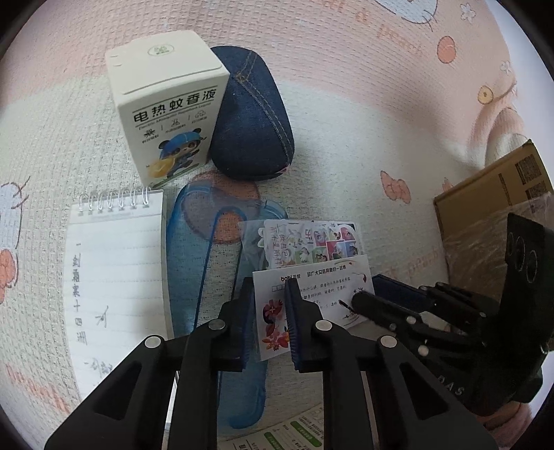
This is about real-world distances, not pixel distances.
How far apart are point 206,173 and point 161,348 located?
0.110 meters

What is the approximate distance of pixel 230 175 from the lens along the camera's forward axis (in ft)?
0.442

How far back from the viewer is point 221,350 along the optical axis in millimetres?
68

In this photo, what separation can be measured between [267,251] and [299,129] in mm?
121

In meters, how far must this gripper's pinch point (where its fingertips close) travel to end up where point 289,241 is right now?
0.032

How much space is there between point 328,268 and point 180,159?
119mm

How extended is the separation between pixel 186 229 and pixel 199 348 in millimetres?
77

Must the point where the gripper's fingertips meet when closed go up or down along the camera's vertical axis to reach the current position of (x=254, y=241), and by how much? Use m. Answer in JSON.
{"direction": "up", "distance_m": 0.028}

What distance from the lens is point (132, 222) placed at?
100 millimetres

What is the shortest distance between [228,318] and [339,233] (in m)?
0.111

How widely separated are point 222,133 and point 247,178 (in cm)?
3.5

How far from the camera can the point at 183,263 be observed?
11.7 centimetres

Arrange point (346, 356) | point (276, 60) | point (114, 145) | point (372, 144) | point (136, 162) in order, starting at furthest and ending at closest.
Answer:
1. point (372, 144)
2. point (276, 60)
3. point (114, 145)
4. point (136, 162)
5. point (346, 356)

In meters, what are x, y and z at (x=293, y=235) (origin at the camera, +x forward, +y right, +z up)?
(0.146, 0.013, -0.003)

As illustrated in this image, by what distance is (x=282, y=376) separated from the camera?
119 millimetres

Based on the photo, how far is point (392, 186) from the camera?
0.211 meters

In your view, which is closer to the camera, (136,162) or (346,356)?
(346,356)

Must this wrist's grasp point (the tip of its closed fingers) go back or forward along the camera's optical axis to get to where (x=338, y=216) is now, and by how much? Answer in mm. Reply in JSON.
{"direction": "forward", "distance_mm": 38}

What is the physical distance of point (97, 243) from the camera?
0.092m

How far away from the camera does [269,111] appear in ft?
0.418

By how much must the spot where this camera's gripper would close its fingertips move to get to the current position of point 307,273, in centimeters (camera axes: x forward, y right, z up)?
(0.7, 2.3, 0.7)

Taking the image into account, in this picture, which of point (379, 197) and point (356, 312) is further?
point (379, 197)

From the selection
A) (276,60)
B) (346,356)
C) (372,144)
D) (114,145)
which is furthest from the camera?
(372,144)

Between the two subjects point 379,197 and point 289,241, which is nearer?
point 289,241

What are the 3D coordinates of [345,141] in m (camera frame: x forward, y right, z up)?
(0.203, 0.076, 0.096)

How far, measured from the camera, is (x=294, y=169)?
16.6cm

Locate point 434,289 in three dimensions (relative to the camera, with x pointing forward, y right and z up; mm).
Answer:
(140, 139, -50)
